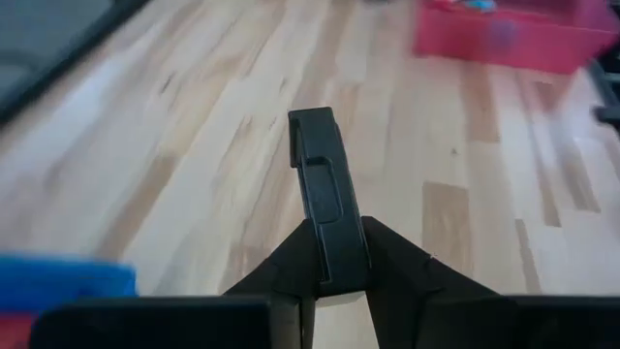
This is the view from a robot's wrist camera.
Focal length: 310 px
Q1. Along the viewing direction, how far away is the spot at pixel (270, 59)? No need to be exact.
A1. The depth is 47 centimeters.

Q2. Along the viewing direction, how far away is the spot at pixel (499, 278)? No need to be exact.
A2. The depth is 28 centimeters.

Q3. Along the viewing direction, how far away is the spot at pixel (407, 199)? No need to be exact.
A3. The depth is 32 centimeters.

Q4. Along the viewing direction, how far away is the spot at pixel (438, 121)? No need to be exact.
A4. The depth is 39 centimeters.

Q5. Along the viewing direction, how far away is the spot at pixel (108, 104)? No need to be exact.
A5. The depth is 40 centimeters.

Q6. Along the viewing direction, how far away is the spot at pixel (369, 103)? No need to be exact.
A6. The depth is 41 centimeters.

Q7. Find the distance between the spot at pixel (20, 79) and the camera. No need to be exact.
A7. Its depth is about 40 centimeters.

Q8. how far is it the spot at pixel (499, 278) to the spot at pixel (407, 199)
No need to be exact.
A8. Approximately 11 centimeters.

